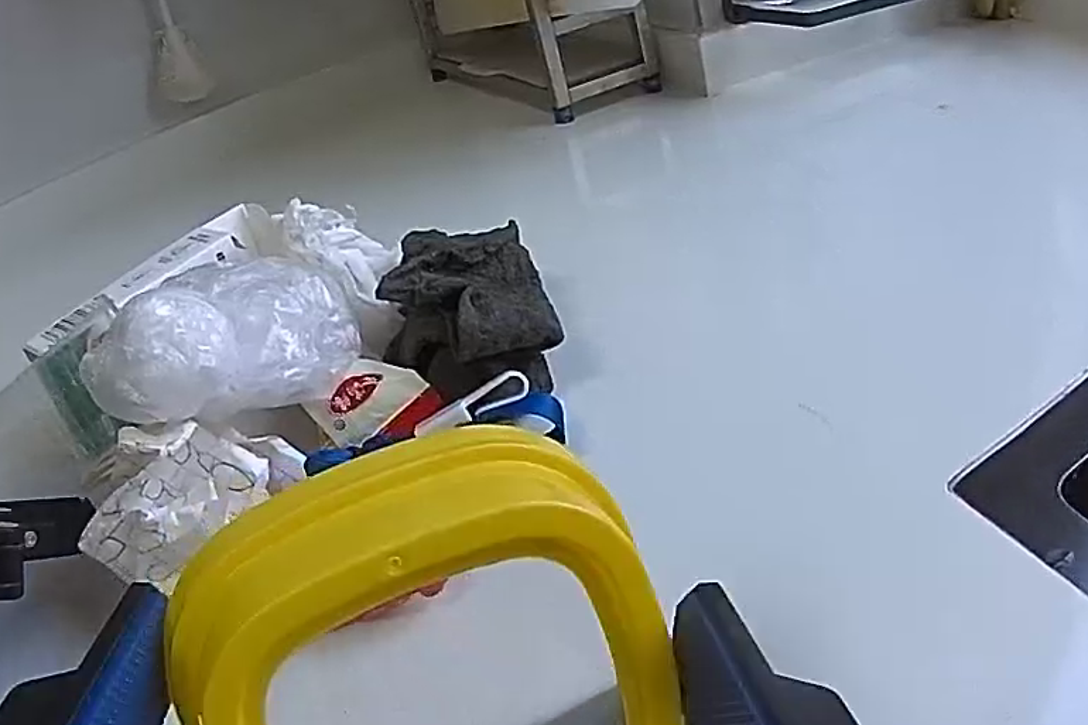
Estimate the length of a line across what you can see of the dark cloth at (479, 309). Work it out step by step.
Real span ≈ 5.1 cm
Opposite edges: (401, 316), (551, 303)
Span in pixels = √((551 - 401)² + (316 - 303)²) = 151 px
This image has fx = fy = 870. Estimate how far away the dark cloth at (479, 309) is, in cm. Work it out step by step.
Distance = focal length · real span / span in pixels = 870 · 5.1 / 151 = 29.4 cm
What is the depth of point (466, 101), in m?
0.617
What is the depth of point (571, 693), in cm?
19.5
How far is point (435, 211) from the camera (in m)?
0.456
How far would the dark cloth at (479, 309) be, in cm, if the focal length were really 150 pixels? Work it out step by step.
Distance = focal length · real span / span in pixels = 150 · 5.1 / 151 = 5.1 cm
